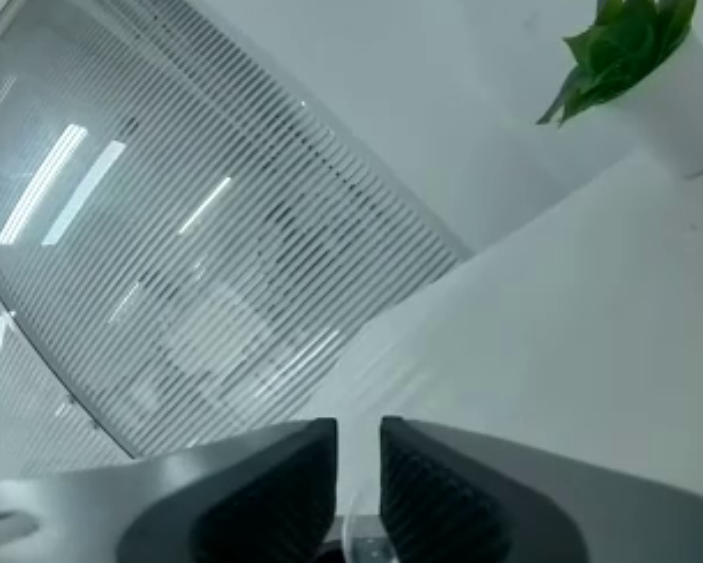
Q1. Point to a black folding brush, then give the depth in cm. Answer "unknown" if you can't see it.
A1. unknown

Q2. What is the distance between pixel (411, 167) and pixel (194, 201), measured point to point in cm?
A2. 56.5 centimeters

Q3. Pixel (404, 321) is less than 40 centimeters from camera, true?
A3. No

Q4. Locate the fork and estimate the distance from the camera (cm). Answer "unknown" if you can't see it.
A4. unknown

